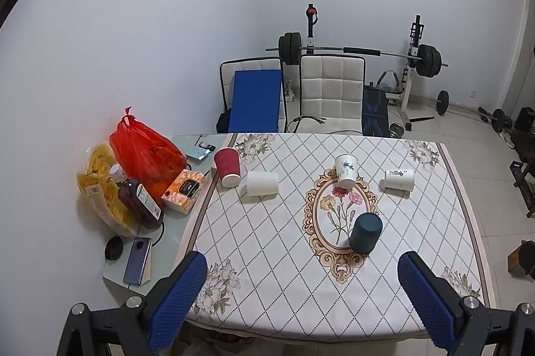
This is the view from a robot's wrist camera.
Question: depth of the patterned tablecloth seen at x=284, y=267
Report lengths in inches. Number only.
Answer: 21.7

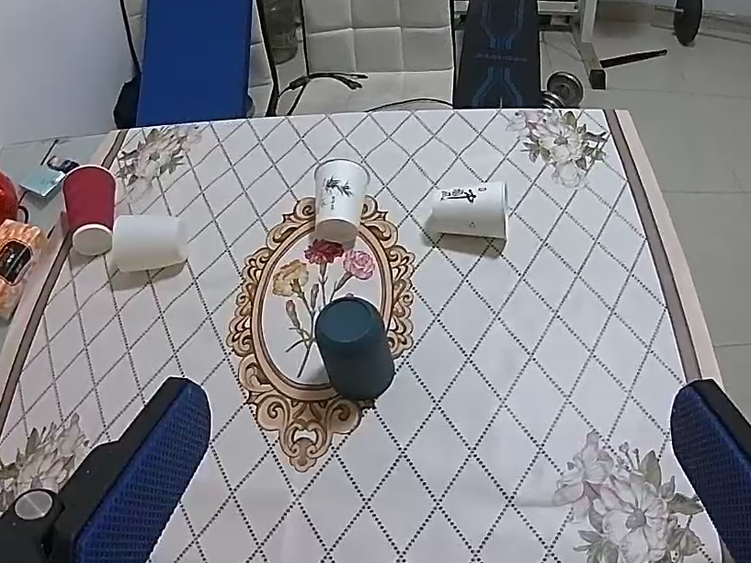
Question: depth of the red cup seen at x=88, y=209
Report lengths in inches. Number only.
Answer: 26.7

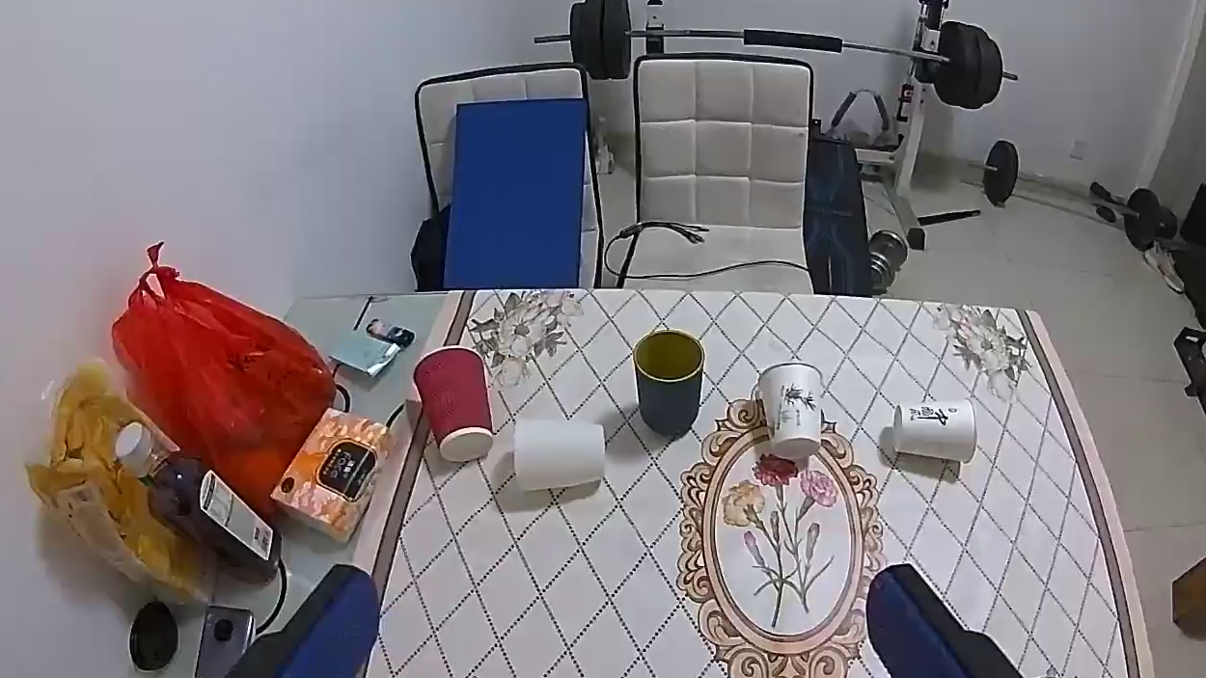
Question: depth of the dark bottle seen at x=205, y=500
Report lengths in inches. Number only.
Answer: 18.3

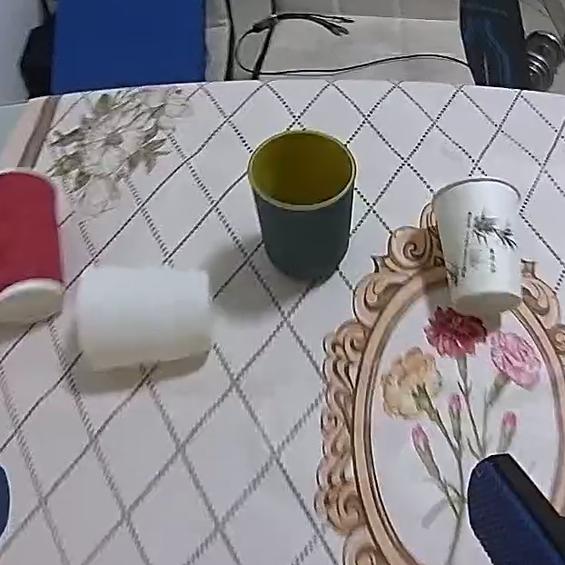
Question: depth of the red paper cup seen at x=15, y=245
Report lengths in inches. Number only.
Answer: 16.3

